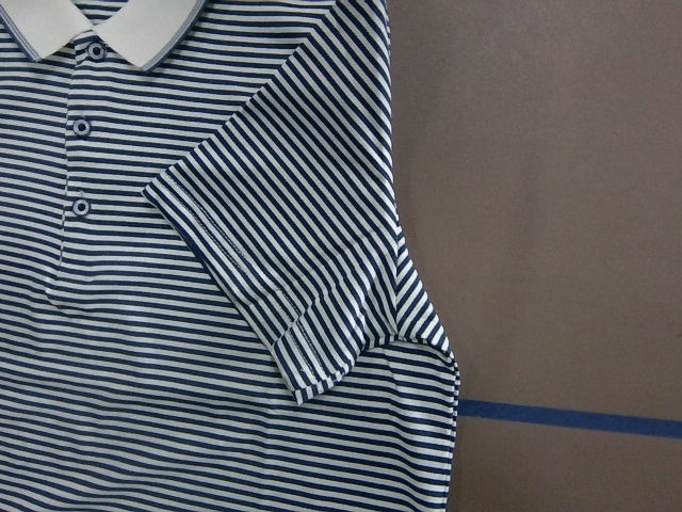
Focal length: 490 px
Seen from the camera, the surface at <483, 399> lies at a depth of 28.6 cm.
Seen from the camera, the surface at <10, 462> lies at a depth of 31.3 cm.
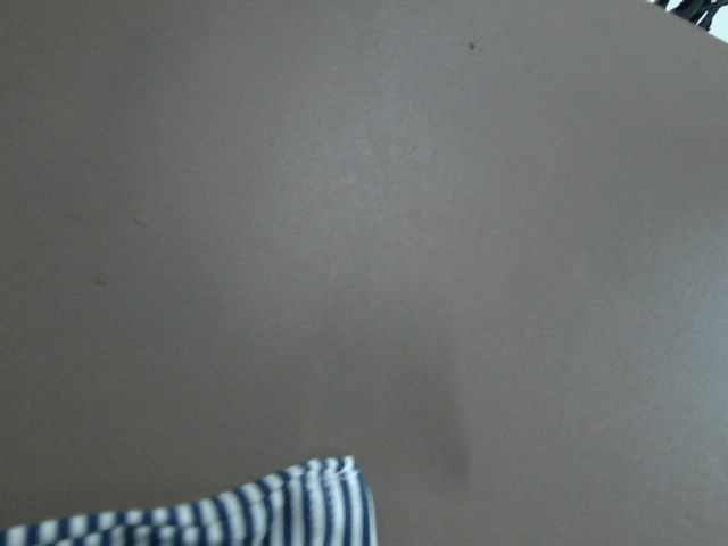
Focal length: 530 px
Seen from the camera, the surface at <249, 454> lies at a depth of 16.2 cm.
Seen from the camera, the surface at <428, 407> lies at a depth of 18.8 cm.
